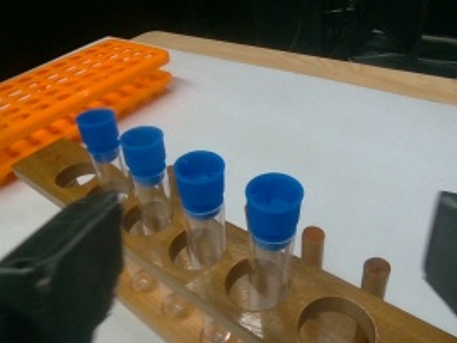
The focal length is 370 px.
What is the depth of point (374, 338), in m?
0.111
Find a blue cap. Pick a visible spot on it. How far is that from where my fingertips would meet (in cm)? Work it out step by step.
Where the fingertips would meet: pixel (265, 212), depth ≈ 11.2 cm
Blue cap: pixel (200, 164), depth ≈ 12.3 cm
Forward = object depth − fingertip depth = 12.3 − 11.2 = 1.1 cm
Right of the fingertips ≈ -2.1 cm
Down from the fingertips ≈ -1.5 cm
Total distance = √(forward² + right² + down²) = √(1.1² + (-2.1)² + (-1.5)²) = 2.8 cm
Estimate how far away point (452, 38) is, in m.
1.931
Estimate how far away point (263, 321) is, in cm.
11.9
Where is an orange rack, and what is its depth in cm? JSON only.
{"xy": [108, 75], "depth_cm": 39.8}
